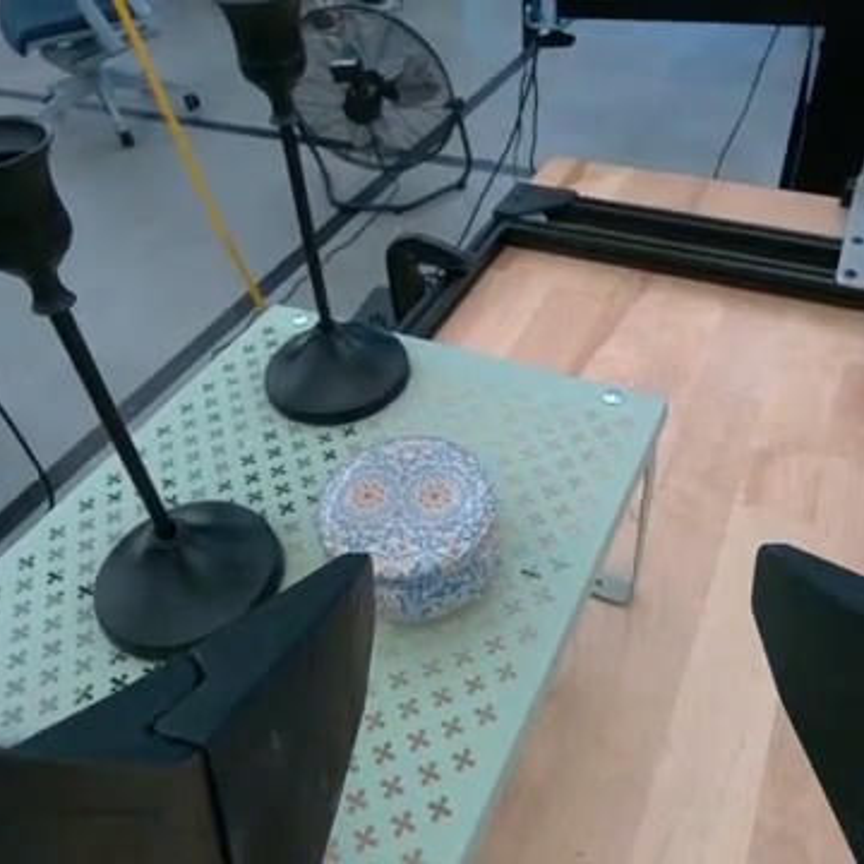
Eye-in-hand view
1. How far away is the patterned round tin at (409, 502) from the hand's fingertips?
16.0 centimetres
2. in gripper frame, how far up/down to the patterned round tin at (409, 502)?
down by 5.5 centimetres
